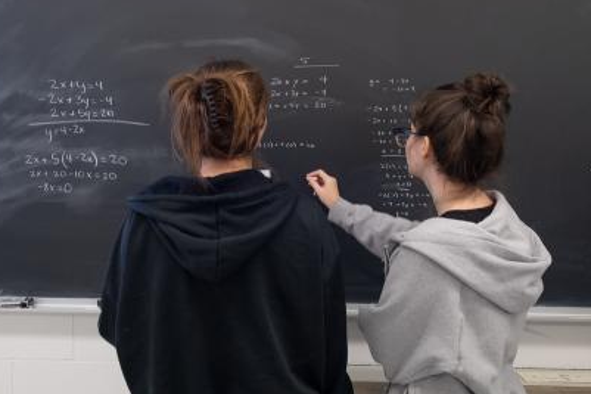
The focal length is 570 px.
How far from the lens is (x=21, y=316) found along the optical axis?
223cm

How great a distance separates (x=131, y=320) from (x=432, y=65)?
48.0 inches

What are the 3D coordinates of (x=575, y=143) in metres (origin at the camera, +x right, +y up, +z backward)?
(0.95, 0.18, -1.84)

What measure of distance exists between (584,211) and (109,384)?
1.82 meters

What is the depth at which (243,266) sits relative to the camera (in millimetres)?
1326

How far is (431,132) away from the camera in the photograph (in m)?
1.34

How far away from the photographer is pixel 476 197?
1382 mm

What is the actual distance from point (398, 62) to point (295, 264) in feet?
2.94

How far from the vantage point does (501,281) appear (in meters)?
1.28

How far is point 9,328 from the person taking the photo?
2243 mm

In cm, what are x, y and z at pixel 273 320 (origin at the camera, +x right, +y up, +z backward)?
(-5, -29, -135)

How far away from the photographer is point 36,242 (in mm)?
2141

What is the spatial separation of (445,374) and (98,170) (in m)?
1.38

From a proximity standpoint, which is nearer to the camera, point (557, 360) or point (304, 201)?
point (304, 201)

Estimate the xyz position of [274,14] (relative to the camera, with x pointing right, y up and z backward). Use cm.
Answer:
(-7, 62, -194)

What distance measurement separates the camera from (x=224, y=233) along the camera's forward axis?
4.19 ft

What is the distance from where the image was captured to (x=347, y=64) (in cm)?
192

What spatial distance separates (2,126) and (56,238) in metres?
0.44

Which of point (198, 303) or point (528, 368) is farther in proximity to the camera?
point (528, 368)

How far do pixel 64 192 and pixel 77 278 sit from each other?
31 cm
